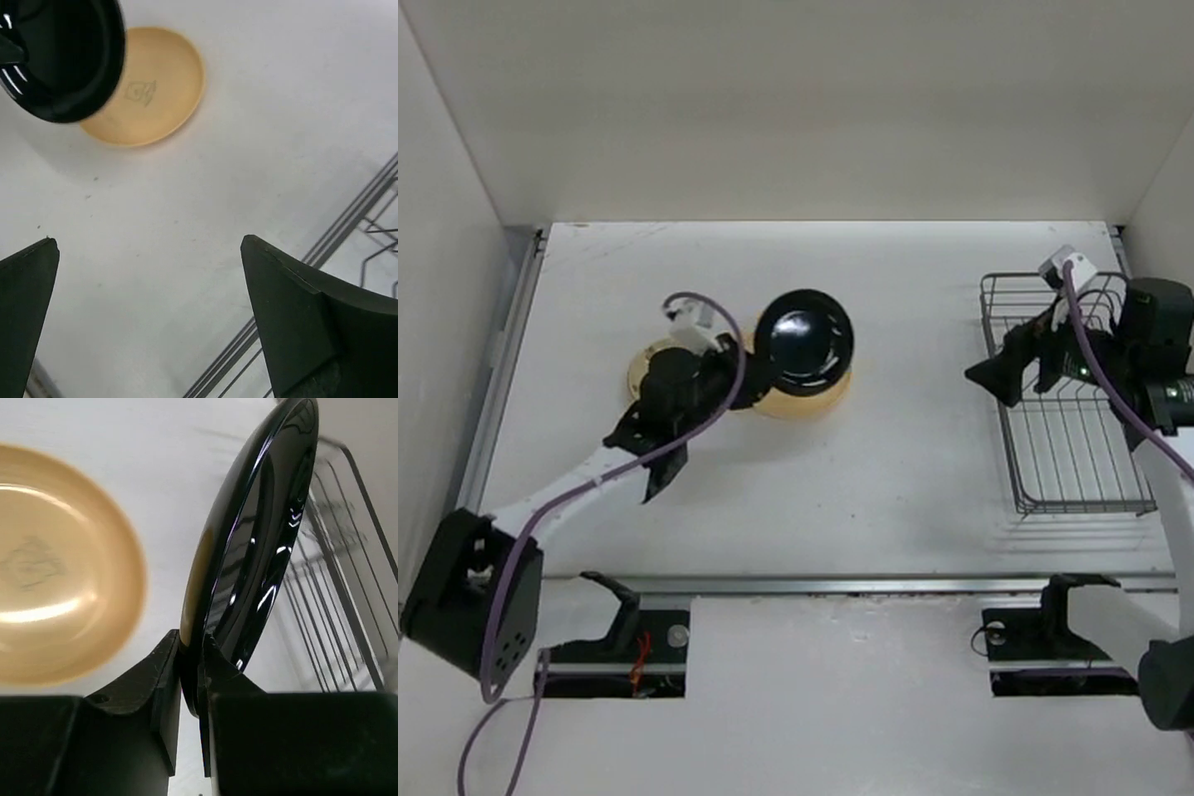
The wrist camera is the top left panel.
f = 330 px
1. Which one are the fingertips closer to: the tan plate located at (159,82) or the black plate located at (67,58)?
The black plate
